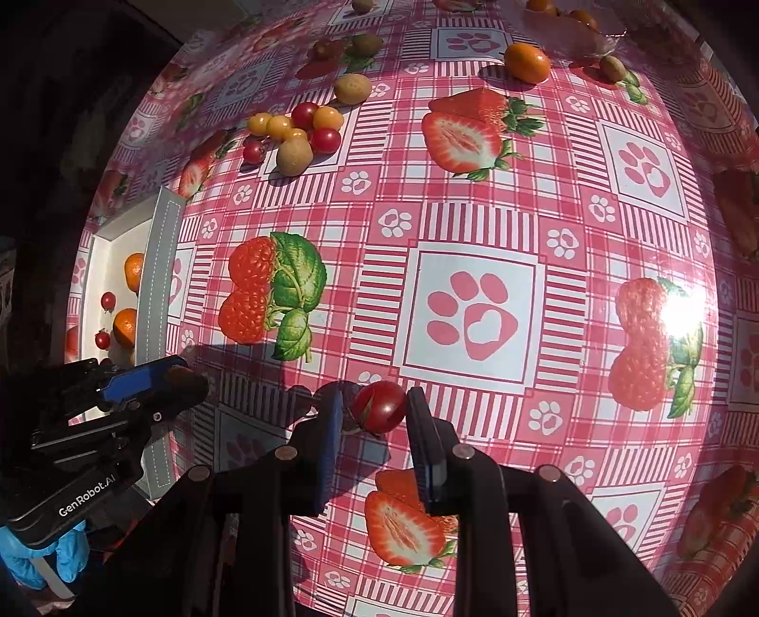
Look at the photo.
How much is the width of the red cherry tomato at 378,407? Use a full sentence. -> The true width of the red cherry tomato at 378,407 is 2.3 cm.
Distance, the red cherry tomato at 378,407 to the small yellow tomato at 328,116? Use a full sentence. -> A straight line from the red cherry tomato at 378,407 to the small yellow tomato at 328,116 would be 18.7 cm long.
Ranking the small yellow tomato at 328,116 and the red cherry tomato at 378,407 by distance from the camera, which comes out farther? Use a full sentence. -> Of the pair the small yellow tomato at 328,116 and the red cherry tomato at 378,407, the one farther out is the small yellow tomato.
